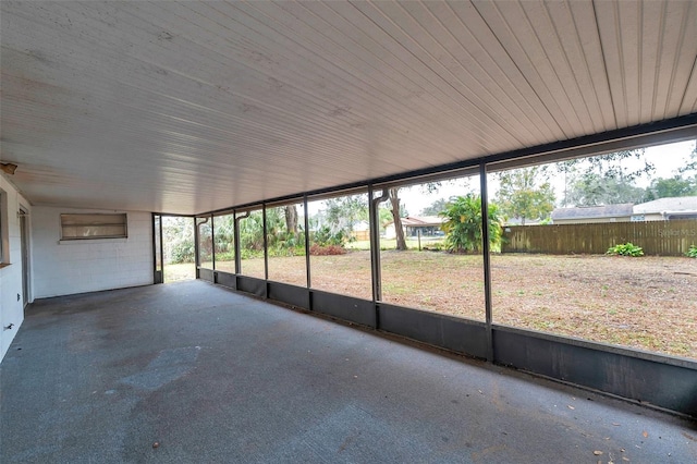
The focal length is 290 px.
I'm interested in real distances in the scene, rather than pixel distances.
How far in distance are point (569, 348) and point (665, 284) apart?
247 centimetres

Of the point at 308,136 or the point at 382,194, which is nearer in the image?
the point at 308,136

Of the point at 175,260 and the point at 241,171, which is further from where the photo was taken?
the point at 175,260

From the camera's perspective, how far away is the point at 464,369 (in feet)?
10.3

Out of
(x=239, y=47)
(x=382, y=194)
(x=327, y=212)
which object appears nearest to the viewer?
(x=239, y=47)

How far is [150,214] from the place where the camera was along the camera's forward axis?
906 centimetres

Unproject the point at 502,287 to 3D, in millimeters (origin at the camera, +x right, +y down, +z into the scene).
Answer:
(2864, 1022, 5445)

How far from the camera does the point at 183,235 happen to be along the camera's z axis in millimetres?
14039

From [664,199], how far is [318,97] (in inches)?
197

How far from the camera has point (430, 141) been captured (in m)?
2.77

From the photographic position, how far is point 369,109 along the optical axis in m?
2.05

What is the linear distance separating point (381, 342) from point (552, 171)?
722cm

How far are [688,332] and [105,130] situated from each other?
5918mm

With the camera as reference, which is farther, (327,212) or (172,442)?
(327,212)

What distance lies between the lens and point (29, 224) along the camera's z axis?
7.05 m

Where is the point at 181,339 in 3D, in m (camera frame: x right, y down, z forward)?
(-2.43, 1.56, 4.26)

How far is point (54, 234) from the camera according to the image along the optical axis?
7.48 meters

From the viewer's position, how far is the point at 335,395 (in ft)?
8.80

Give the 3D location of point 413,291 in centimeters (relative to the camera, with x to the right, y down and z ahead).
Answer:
(133, 121, 599)

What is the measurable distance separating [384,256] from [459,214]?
3418 mm

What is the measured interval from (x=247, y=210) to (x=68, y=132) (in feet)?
17.3

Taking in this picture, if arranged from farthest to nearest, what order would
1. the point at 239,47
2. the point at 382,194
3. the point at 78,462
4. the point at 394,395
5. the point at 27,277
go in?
the point at 27,277
the point at 382,194
the point at 394,395
the point at 78,462
the point at 239,47

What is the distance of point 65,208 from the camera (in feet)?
25.0
